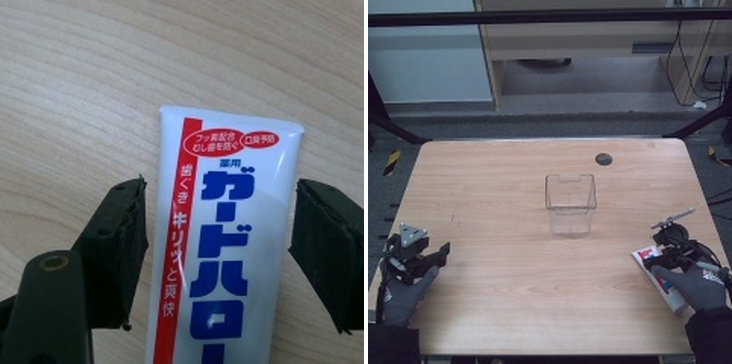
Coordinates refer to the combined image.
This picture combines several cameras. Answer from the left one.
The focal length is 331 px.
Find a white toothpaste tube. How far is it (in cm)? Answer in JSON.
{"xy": [223, 251], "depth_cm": 12.1}
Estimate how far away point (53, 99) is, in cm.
15.1
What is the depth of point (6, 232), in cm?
14.4
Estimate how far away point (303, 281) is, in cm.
13.9
